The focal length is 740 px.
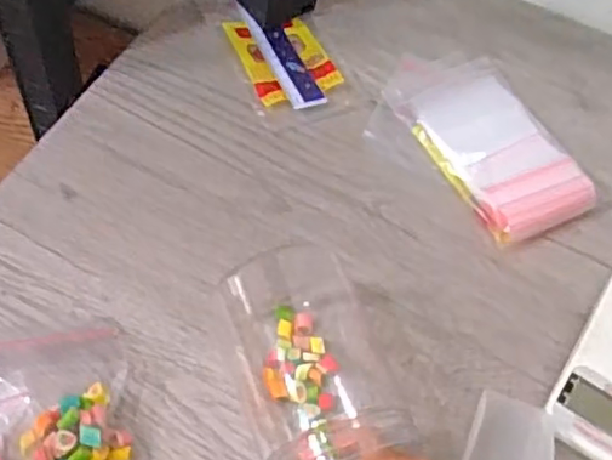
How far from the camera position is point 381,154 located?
59.3cm

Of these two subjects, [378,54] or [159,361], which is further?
[378,54]

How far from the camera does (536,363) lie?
50.6 centimetres

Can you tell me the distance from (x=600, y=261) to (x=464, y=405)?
0.516 ft

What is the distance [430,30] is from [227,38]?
7.20 inches

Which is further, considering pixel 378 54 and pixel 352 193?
pixel 378 54

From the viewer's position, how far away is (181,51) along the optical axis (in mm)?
646

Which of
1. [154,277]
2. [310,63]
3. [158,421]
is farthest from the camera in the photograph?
[310,63]

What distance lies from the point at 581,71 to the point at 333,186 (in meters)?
0.271

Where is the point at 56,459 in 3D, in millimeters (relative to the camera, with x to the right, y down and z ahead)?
(-145, 133, 422)

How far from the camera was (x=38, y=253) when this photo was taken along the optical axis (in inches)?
20.24

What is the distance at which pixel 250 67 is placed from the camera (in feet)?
2.042

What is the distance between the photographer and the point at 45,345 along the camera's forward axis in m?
0.472

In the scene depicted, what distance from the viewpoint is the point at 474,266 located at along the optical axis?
21.67 inches

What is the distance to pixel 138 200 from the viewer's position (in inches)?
21.62

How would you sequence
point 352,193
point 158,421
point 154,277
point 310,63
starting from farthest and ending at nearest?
point 310,63, point 352,193, point 154,277, point 158,421

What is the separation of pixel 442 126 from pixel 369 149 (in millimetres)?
66

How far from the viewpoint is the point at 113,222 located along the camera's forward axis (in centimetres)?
53.5

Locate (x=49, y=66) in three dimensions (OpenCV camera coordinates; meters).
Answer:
(-0.208, -0.132, 0.595)

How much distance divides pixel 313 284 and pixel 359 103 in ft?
0.630

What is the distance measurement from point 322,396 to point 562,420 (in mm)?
153

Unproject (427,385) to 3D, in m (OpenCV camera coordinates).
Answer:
(0.080, 0.103, 0.492)

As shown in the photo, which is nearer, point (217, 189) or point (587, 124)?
point (217, 189)
